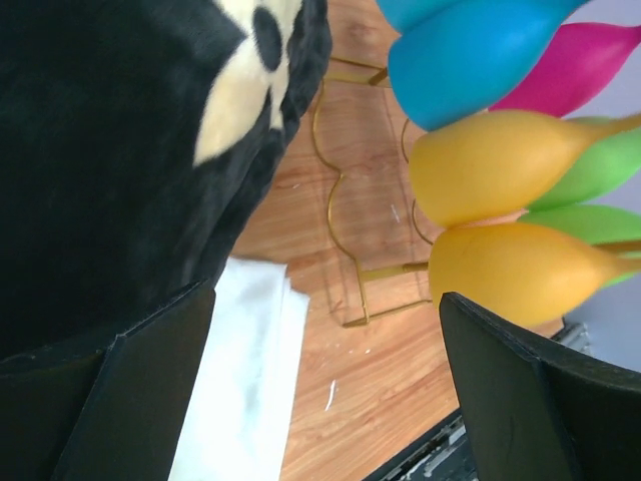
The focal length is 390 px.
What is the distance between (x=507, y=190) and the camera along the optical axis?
0.265 m

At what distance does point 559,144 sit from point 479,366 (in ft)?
0.647

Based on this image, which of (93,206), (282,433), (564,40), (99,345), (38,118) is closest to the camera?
(99,345)

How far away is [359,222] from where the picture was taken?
49.8 centimetres

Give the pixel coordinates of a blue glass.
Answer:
[481, 60]

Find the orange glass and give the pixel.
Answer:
(491, 165)

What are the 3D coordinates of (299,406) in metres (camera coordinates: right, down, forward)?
(-0.029, 0.175, 0.422)

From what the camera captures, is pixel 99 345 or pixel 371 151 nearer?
pixel 99 345

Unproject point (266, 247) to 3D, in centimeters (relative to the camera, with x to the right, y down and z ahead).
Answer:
(-6.4, 0.3, 42.2)

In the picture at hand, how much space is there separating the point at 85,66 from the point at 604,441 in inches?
6.92

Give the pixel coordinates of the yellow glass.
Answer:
(521, 273)

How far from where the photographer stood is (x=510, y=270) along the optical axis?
25.6 cm

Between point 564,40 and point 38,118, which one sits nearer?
point 38,118

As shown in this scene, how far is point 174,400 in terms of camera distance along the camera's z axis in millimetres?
115

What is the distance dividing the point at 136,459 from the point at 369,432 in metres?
0.426

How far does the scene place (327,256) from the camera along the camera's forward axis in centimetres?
46.5

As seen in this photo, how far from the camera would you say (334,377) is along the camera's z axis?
45.0cm

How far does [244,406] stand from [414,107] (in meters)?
0.304

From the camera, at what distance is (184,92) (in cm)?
17.2

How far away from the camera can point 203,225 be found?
22.5cm
